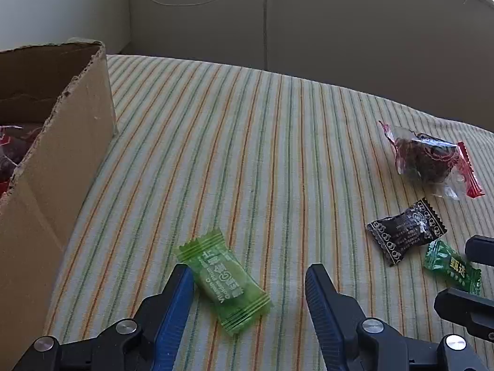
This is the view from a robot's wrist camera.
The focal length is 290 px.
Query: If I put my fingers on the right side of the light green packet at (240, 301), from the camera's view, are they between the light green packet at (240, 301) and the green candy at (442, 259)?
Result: Yes.
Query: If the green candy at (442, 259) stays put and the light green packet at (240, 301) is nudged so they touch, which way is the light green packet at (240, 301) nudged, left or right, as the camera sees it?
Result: Right.
